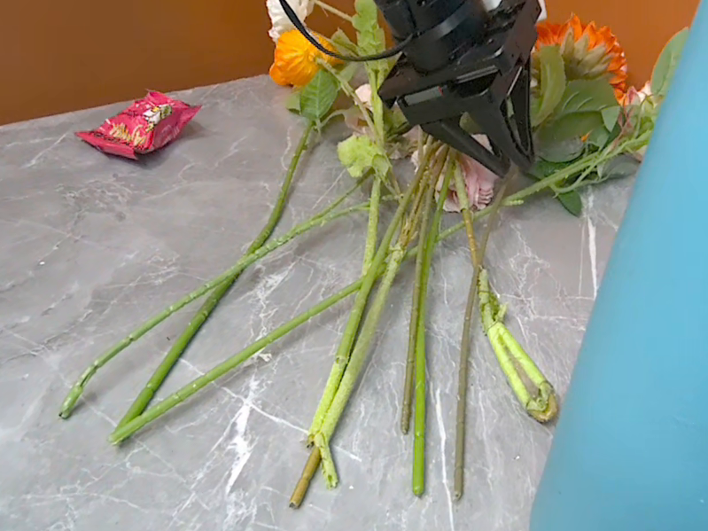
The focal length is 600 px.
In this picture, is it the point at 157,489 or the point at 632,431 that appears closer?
the point at 632,431

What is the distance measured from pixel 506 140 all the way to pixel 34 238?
0.33 m

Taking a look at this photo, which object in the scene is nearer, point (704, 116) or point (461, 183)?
point (704, 116)

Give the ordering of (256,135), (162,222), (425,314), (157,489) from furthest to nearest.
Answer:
(256,135) → (162,222) → (425,314) → (157,489)

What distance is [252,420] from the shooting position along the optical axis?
32.2 cm

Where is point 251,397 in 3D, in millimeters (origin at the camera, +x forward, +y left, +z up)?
(334, 53, -68)

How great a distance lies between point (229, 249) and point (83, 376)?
0.14 m

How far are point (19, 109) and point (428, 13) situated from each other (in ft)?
1.66

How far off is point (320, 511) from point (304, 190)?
0.28 metres

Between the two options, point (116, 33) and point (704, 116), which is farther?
point (116, 33)

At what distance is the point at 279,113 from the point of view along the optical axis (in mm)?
632

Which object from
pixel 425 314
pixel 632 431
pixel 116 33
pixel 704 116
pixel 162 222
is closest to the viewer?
pixel 704 116

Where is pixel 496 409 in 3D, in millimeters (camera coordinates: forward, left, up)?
(315, -80, -74)

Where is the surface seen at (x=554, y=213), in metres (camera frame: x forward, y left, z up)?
(0.470, -0.165, 0.039)

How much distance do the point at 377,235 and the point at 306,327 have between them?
0.09 m

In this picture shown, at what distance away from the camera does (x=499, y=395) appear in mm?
323

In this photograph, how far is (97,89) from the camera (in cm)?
71.0

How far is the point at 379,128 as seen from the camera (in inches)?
19.93

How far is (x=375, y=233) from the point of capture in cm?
42.3

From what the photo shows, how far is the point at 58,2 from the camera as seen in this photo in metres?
0.66

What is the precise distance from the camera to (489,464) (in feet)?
0.94

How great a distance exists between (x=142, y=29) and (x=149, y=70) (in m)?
0.04

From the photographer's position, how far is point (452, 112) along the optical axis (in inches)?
14.90
